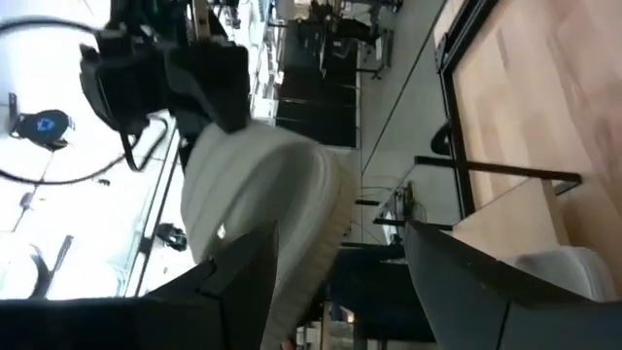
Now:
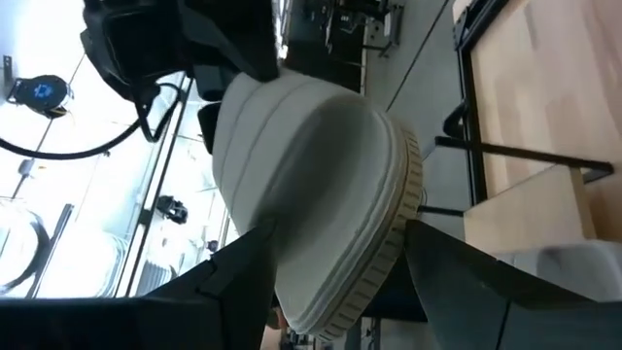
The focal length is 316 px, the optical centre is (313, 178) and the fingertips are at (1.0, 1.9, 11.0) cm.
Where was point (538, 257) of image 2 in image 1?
[518, 264]
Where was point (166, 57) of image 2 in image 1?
[152, 100]
